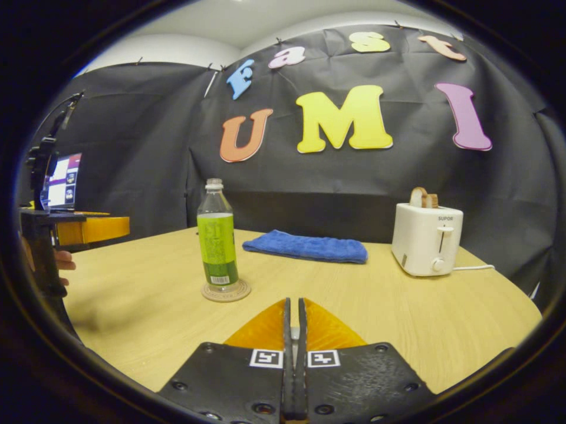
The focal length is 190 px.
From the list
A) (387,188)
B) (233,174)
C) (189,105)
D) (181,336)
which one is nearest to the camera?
(181,336)

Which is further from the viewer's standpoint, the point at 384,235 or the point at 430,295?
the point at 384,235

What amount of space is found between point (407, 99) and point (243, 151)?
720 mm

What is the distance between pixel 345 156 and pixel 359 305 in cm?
50.7

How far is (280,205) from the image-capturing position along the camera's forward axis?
0.704m

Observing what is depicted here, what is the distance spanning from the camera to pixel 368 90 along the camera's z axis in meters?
0.491

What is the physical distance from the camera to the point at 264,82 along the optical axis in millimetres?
746

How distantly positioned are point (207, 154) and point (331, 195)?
706 mm

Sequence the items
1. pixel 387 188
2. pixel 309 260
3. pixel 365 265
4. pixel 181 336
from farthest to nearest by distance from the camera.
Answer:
pixel 387 188, pixel 309 260, pixel 365 265, pixel 181 336

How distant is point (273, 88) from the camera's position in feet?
2.352

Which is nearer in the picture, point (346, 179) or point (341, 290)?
point (341, 290)

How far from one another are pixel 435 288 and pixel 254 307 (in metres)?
0.330

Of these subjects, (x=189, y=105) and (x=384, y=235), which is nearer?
(x=384, y=235)

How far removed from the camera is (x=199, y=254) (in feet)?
1.568

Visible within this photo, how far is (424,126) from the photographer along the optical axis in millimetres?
401

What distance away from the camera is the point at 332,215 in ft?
1.993

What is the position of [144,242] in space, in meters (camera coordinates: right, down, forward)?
(-0.522, 0.124, 0.549)

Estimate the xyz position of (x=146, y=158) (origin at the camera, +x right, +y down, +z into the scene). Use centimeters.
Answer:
(-73.0, -32.7, 75.8)

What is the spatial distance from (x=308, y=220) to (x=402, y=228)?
0.333 metres

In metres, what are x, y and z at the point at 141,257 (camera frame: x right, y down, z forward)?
(-0.409, 0.142, 0.408)

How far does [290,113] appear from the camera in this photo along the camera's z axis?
2.215ft

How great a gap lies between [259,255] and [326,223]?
26.6 cm

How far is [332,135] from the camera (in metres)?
0.589
